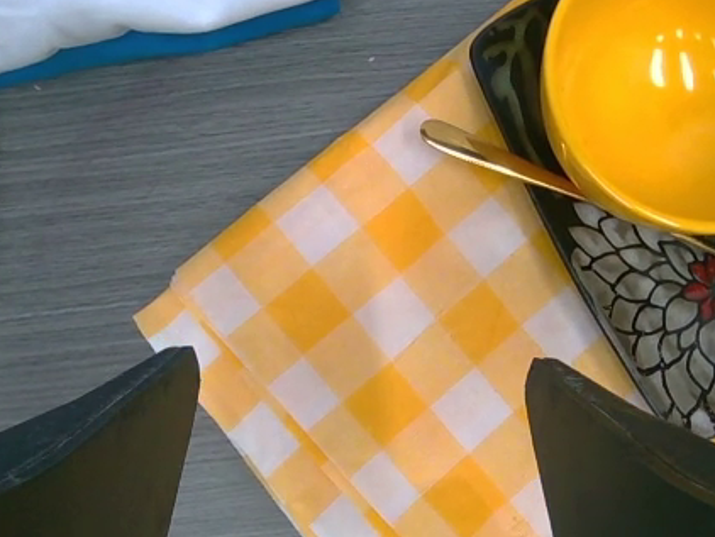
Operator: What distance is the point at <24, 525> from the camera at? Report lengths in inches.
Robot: 3.1 inches.
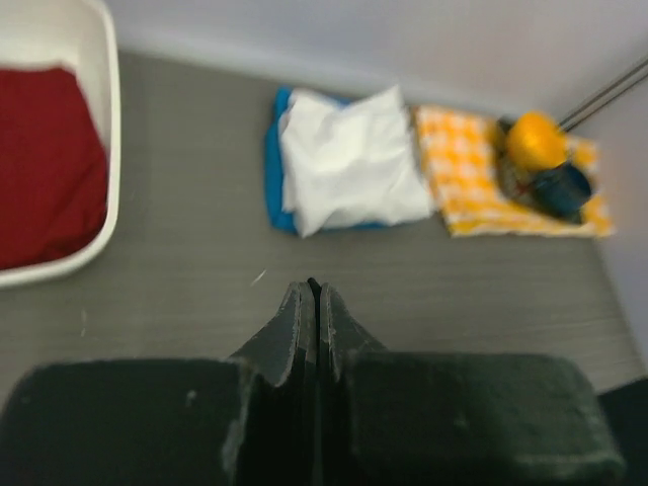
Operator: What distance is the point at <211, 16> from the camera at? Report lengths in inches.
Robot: 21.2 inches.
